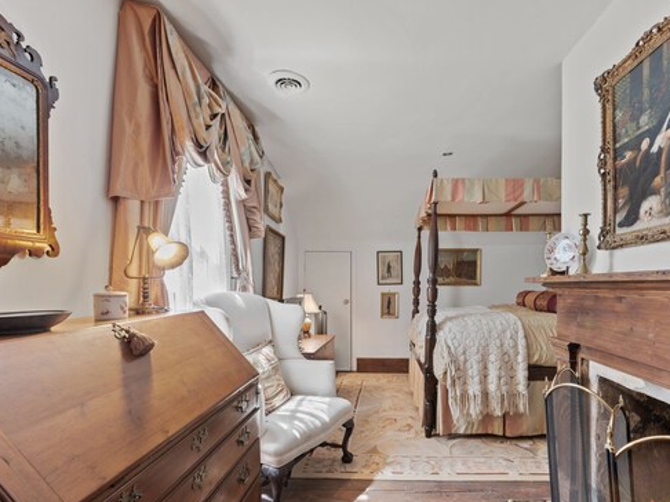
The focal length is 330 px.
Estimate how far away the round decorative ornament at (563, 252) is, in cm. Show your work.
Endpoints: (561, 231), (561, 273)
Actual span ≈ 21.5 cm
Apparent span = 273 - 231 = 42 px
Distance = focal length × actual span / apparent span = 330 × 21.5 / 42 = 168.9 cm
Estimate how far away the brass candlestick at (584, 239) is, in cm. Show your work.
Endpoints: (584, 212), (583, 274)
Actual span ≈ 30.0 cm
Apparent span = √((584 - 583)² + (274 - 212)²) = 62 px
Distance = focal length × actual span / apparent span = 330 × 30.0 / 62 = 159.7 cm
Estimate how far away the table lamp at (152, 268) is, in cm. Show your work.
Endpoints: (167, 235), (135, 312)
Actual span ≈ 34.9 cm
Apparent span = √((167 - 135)² + (312 - 235)²) = 83 px
Distance = focal length × actual span / apparent span = 330 × 34.9 / 83 = 138.8 cm
